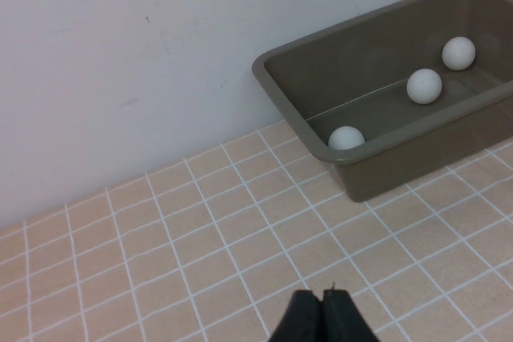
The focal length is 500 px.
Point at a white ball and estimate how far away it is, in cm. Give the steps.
Location: (424, 84)
Opposite edges: (406, 86), (441, 86)
Size in the image = 441 - 406 = 35 px
Physical size ≈ 4.0 cm
Distance from the camera = focal length * physical size / size in the image = 500 * 4.0 / 35 = 57.1 cm
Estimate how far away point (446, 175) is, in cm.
50.6
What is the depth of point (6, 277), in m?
0.507
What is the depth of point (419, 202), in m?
0.486
